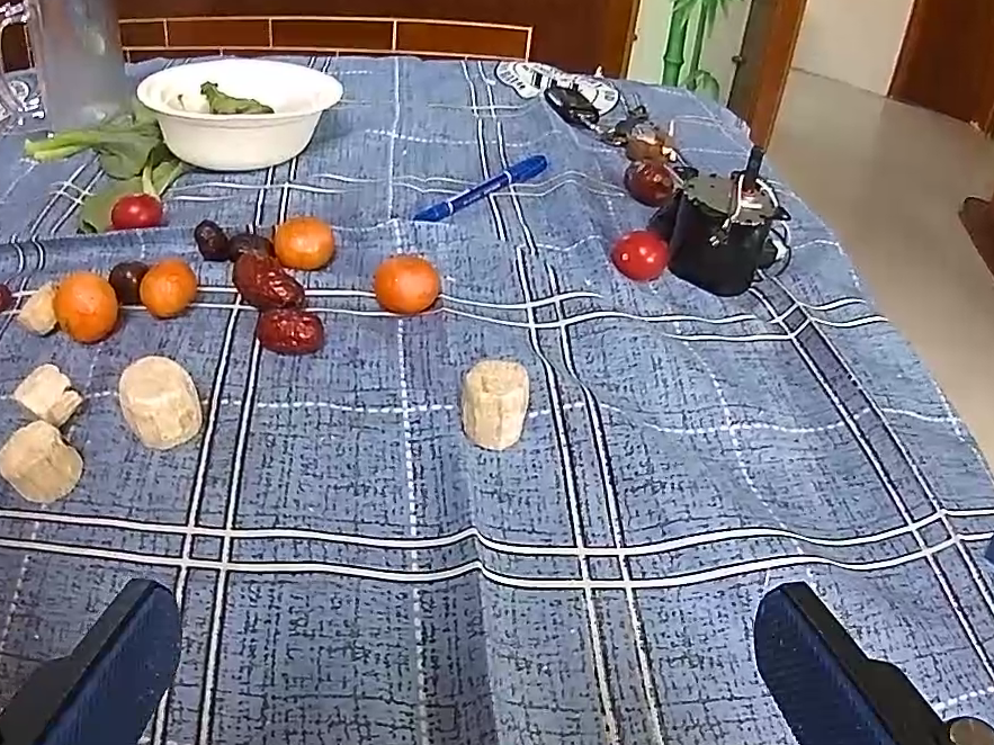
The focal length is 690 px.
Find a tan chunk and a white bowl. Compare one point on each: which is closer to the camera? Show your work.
Tan chunk: pixel (493, 392), depth ≈ 27.8 cm
White bowl: pixel (218, 143), depth ≈ 42.8 cm
Depths: 27.8 < 42.8
Closer: tan chunk
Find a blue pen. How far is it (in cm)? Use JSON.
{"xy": [525, 168], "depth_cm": 48.2}
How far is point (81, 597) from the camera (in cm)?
22.0
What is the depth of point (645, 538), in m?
0.261
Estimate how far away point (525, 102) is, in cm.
59.2
